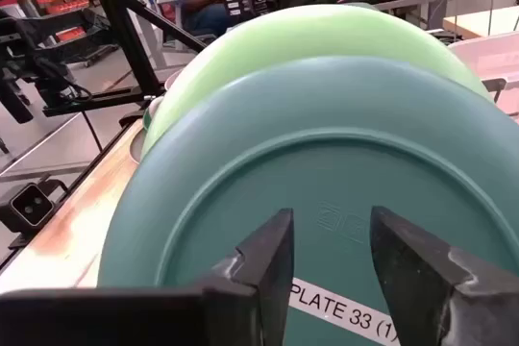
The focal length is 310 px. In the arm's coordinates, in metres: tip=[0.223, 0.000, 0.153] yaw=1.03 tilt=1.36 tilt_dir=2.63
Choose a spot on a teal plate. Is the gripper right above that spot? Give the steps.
Teal plate: at (333, 135)
Where the gripper would land: (330, 225)
Error right in the image ≈ 0.004 m
Error up in the image ≈ 0.012 m
Image right, in the arm's axes = (cos(yaw), sin(yaw)) = (cos(1.03), sin(1.03)) = (0.515, 0.857)
Image up, in the arm's axes = (-sin(yaw), cos(yaw)) = (-0.857, 0.515)
Move = error right × image right + error up × image up = 0.004 × (0.515, 0.857) + 0.012 × (-0.857, 0.515) = (-0.008, 0.010) m
New position = tip + move = (0.223, 0.000) + (-0.008, 0.010) = (0.215, 0.010) m
Distance to move = √((-0.008)² + 0.010²) = 0.013 m
Lined up (within 0.02 m)? 0.013 < 0.02, so yes
